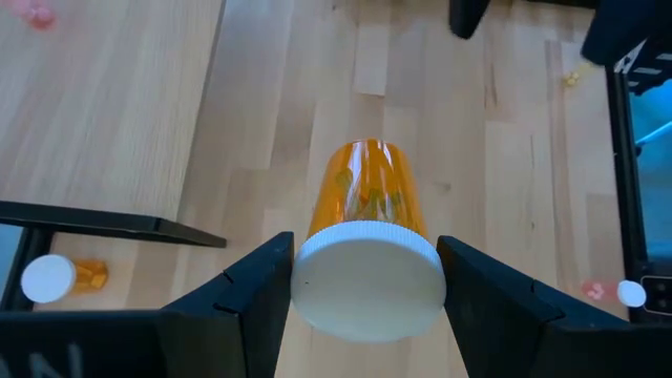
- How wide should I open the fingers to get around the orange bottle, in cm? Just the number.
= 3.6
- What size is the orange bottle along its longest edge, in cm? Just the number.
= 7.6
